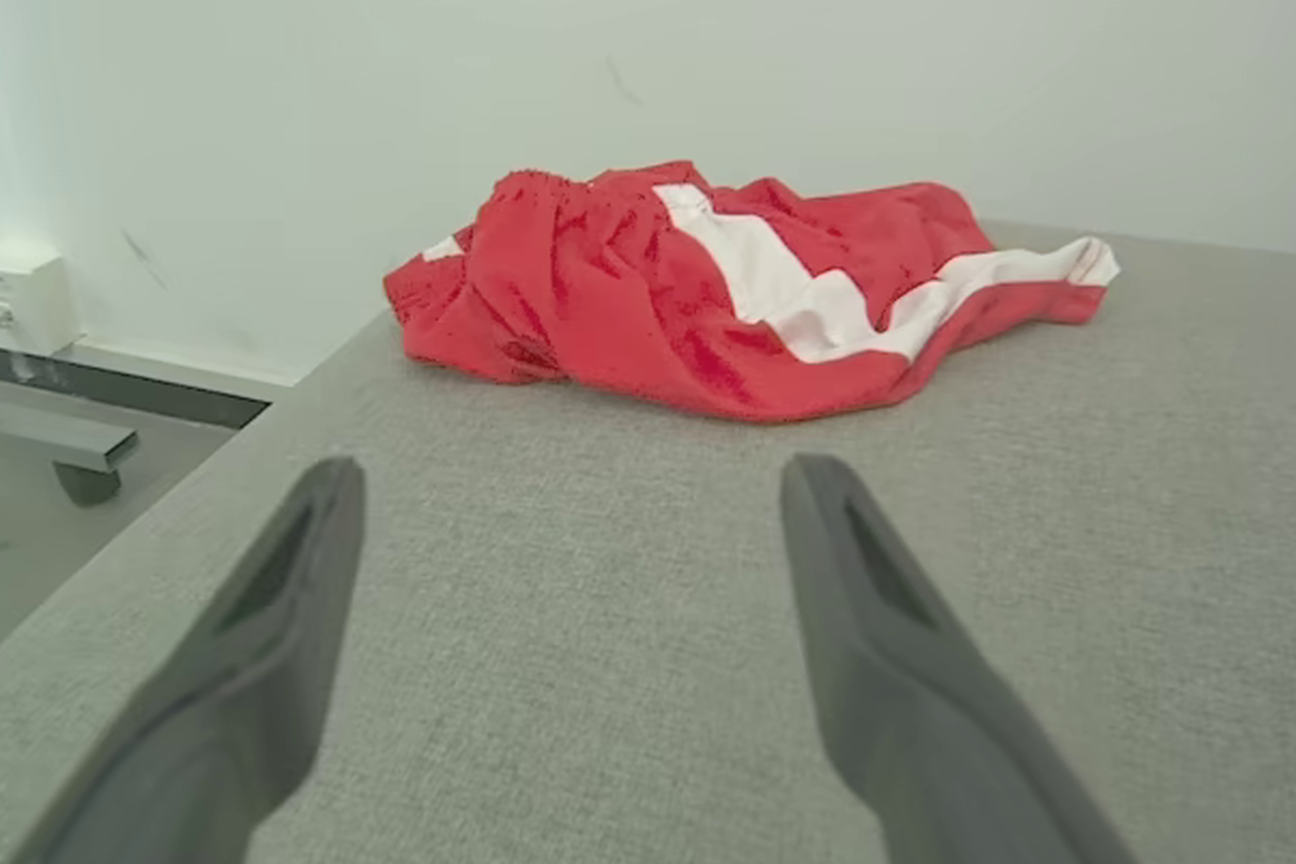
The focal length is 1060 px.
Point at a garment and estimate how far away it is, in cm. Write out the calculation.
Pixel: (764, 306)
Opposite edges: (401, 265), (1080, 323)
Size in the image = √((1080 - 401)² + (323 - 265)²) = 681 px
True size ≈ 26.2 cm
Distance = focal length × true size / size in the image = 1060 × 26.2 / 681 = 40.8 cm
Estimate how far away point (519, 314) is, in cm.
37.4
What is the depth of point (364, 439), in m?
0.373
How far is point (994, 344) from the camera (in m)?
0.379
